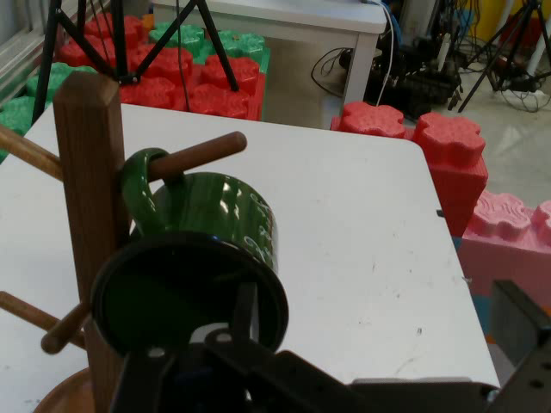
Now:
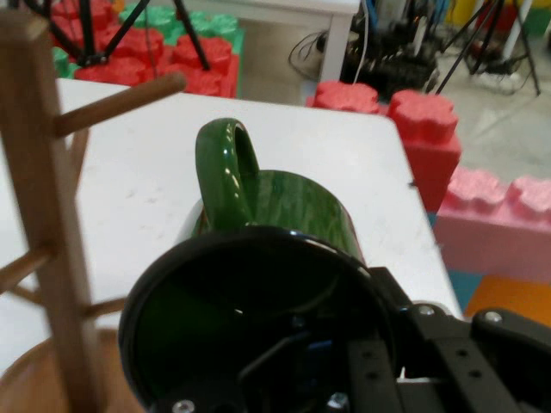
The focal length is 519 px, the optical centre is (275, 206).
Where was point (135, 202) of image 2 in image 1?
hidden
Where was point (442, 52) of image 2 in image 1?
[465, 67]
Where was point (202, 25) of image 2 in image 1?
[230, 44]
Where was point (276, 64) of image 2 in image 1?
[299, 78]
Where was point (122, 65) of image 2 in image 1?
[153, 85]
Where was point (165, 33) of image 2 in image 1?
[194, 53]
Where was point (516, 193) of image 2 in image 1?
[542, 217]
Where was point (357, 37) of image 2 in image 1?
[381, 53]
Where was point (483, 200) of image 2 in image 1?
[509, 224]
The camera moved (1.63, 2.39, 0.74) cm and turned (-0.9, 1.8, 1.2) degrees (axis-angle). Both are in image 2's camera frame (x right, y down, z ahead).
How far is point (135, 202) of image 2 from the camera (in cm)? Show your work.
Same point in image 1: hidden, so can't triangulate
Depth ≈ 62.2 cm
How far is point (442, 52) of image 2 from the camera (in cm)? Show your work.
Same point in image 1: (465, 67)
Lens distortion: small
Without the rotation = (465, 67) rotated by (0.9, -1.8, -1.2) degrees = (444, 56)
Disparity in y = 56 - 52 = 4 px, too small to triangulate
Depth ≈ 248.5 cm
